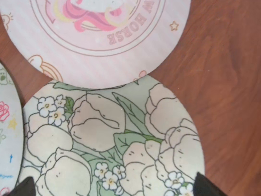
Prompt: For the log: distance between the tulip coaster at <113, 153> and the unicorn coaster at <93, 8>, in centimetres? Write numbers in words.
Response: twelve centimetres

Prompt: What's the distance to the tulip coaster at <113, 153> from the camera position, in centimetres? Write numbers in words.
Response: fourteen centimetres

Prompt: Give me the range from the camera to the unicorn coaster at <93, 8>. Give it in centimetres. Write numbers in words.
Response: fourteen centimetres

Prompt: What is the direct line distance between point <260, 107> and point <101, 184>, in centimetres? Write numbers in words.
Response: sixteen centimetres

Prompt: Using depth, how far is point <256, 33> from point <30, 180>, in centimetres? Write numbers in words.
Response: twenty-two centimetres

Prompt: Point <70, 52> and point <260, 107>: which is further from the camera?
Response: point <260, 107>

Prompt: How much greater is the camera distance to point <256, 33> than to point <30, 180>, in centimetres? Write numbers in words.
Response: eight centimetres

